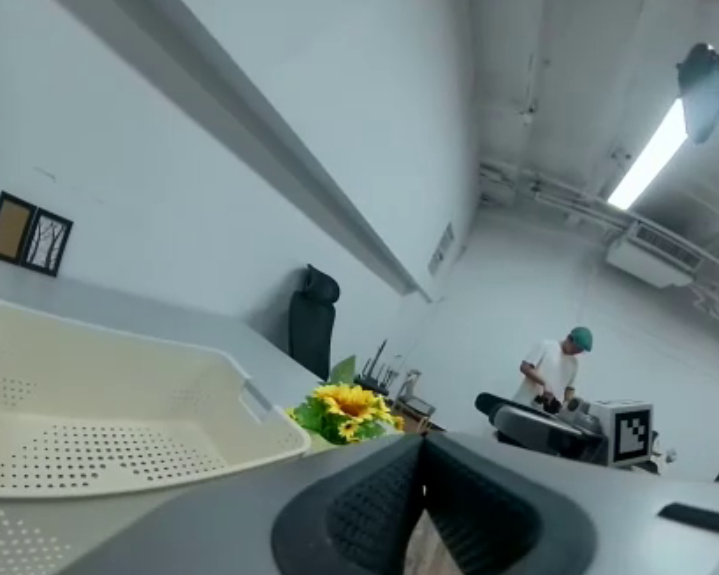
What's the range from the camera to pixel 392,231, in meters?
I'd estimate 1.742 meters.
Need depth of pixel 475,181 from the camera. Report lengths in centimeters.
About 276.1 centimeters from the camera.
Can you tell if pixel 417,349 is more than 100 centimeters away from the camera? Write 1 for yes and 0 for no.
1
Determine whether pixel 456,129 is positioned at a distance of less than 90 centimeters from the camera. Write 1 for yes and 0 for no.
0
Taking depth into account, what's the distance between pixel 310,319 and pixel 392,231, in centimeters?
Looks like 79.6 centimeters.
